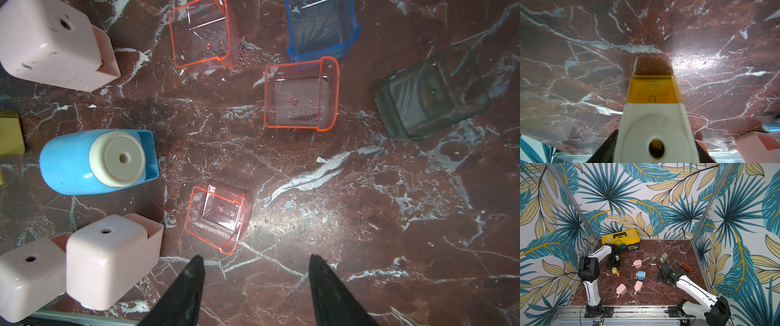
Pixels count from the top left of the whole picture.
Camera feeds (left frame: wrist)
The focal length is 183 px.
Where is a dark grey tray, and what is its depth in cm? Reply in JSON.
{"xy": [430, 93], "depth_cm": 16.0}
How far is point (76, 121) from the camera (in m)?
0.257
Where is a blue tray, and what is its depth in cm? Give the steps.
Location: (320, 27)
Edges: (289, 31), (359, 27)
Size in pixels = sqrt((359 - 289)^2 + (31 - 27)^2) = 70 px
Actual size: about 6.4 cm
Distance = focal length * actual size / size in pixels = 183 * 6.4 / 70 = 16.7 cm
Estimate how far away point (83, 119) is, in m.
0.254
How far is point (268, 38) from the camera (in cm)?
18.6
